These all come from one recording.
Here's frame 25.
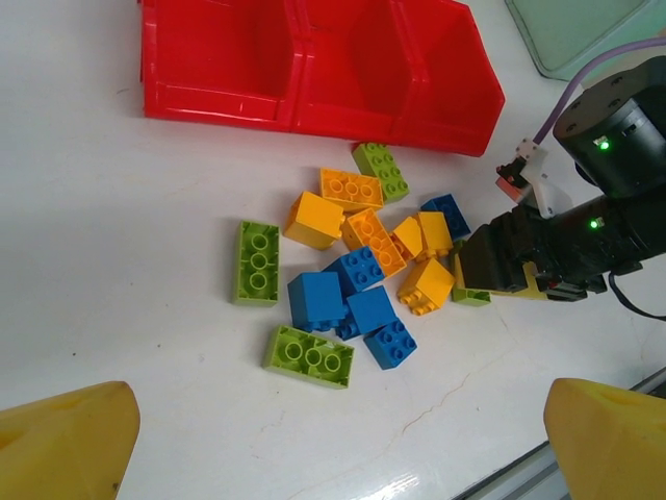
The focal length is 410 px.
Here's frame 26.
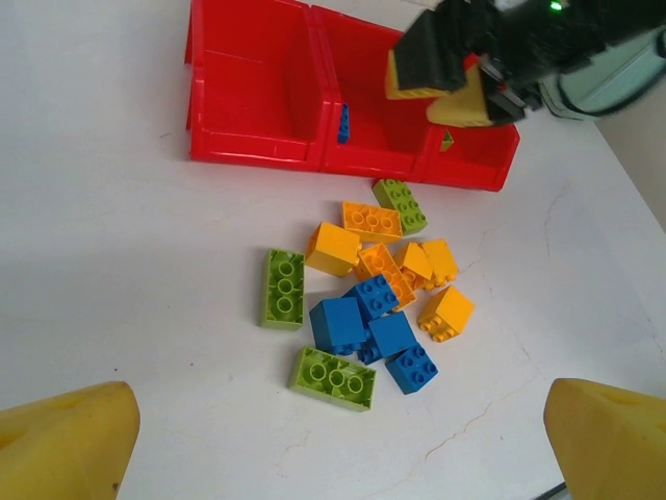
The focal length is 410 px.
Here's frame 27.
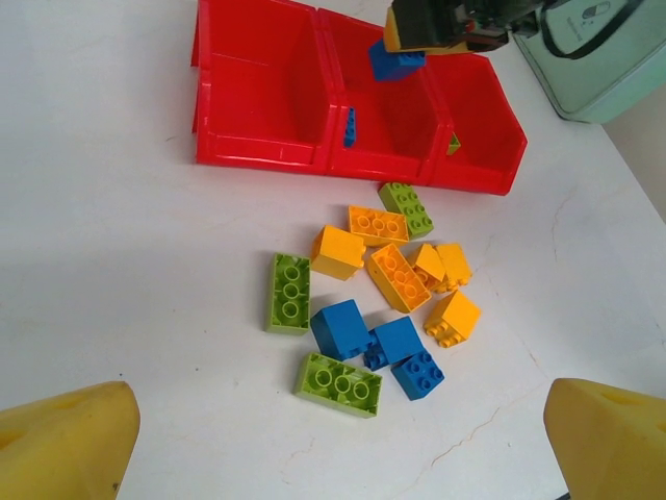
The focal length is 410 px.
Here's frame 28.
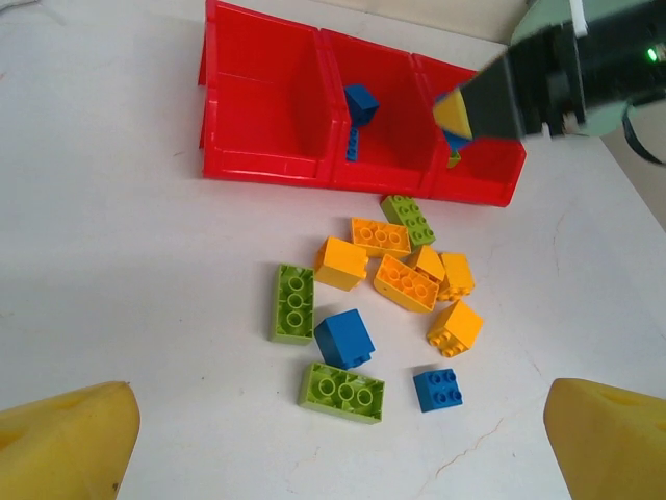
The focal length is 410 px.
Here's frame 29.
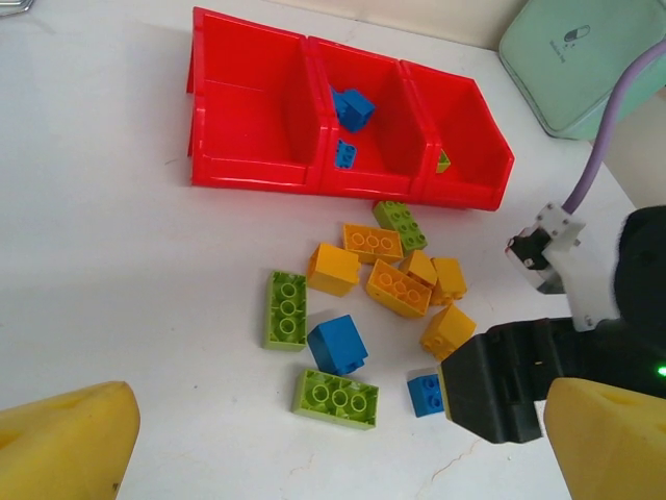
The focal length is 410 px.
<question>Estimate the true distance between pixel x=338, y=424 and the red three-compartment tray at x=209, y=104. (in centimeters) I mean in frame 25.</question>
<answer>~27.0 cm.</answer>
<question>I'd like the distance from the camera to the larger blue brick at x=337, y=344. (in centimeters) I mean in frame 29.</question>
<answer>~32.7 cm.</answer>
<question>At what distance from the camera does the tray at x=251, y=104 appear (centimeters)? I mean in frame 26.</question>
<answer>~43.4 cm.</answer>
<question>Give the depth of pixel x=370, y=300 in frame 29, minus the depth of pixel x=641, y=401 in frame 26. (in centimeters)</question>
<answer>32.1 cm.</answer>
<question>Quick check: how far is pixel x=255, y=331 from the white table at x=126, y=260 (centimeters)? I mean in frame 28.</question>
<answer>~11.7 cm.</answer>
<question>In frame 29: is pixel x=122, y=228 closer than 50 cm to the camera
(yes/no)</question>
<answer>Yes.</answer>
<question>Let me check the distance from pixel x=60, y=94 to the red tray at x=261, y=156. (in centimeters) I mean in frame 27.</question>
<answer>~18.3 cm.</answer>
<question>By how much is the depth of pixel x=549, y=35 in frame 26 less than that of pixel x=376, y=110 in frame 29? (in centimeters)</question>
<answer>25.8 cm.</answer>
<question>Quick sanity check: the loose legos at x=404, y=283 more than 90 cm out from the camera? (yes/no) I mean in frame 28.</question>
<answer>No.</answer>
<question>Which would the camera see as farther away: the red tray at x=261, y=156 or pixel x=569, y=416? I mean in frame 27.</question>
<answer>The red tray at x=261, y=156.</answer>
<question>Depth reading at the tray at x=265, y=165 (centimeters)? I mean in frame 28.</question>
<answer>~37.4 cm.</answer>
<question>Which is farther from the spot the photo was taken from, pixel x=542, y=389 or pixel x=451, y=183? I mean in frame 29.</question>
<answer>Pixel x=451, y=183.</answer>
